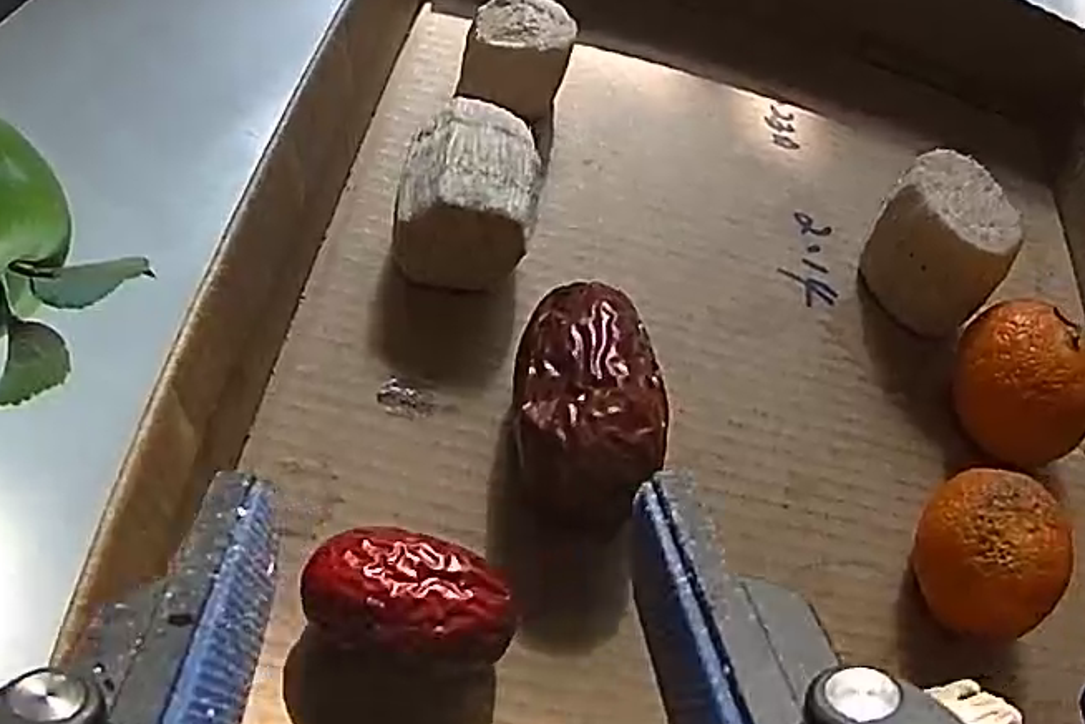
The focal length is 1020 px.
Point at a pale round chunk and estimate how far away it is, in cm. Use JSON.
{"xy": [943, 246], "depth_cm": 19.4}
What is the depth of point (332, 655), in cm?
14.7
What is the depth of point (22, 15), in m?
0.193
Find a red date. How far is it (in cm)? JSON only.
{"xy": [390, 591], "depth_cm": 13.7}
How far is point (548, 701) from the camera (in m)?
0.147
